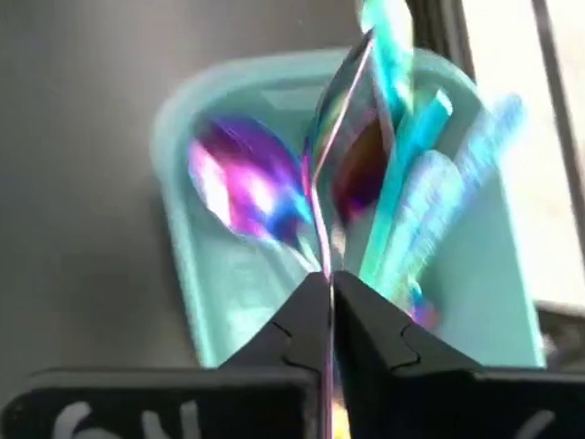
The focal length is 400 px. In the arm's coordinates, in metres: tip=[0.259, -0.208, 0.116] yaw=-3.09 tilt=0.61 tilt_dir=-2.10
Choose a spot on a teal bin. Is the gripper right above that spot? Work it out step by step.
Teal bin: pixel (240, 274)
Where the gripper would land: (232, 283)
Error right in the image ≈ 0.004 m
Error up in the image ≈ 0.005 m
Image right, in the arm's axes = (cos(yaw), sin(yaw)) = (cos(-3.09), sin(-3.09)) = (-0.999, -0.052)
Image up, in the arm's axes = (-sin(yaw), cos(yaw)) = (0.052, -0.999)
Move = error right * image right + error up * image up = 0.004 * (-0.999, -0.052) + 0.005 * (0.052, -0.999) = (-0.004, -0.005) m
Target = tip + move = (0.259, -0.208) + (-0.004, -0.005) = (0.255, -0.213) m
Length of the move = sqrt((-0.004)^2 + (-0.005)^2) = 0.006 m
Lined up (within 0.02 m)? 0.006 < 0.02, so yes
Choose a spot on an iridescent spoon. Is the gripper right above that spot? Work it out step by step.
Iridescent spoon: pixel (243, 165)
Where the gripper would land: (232, 283)
Error right in the image ≈ -0.007 m, after correcting for the viewing angle (in raw pixels, the point is right of the landing spot)
Error up in the image ≈ 0.052 m
Image right, in the arm's axes = (cos(yaw), sin(yaw)) = (cos(-3.09), sin(-3.09)) = (-0.999, -0.052)
Image up, in the arm's axes = (-sin(yaw), cos(yaw)) = (0.052, -0.999)
Move = error right * image right + error up * image up = -0.007 * (-0.999, -0.052) + 0.052 * (0.052, -0.999) = (0.010, -0.052) m
Target = tip + move = (0.259, -0.208) + (0.010, -0.052) = (0.269, -0.260) m
Length of the move = sqrt(0.010^2 + (-0.052)^2) = 0.053 m
Lined up (within 0.02 m)? 0.053 >= 0.02, so no
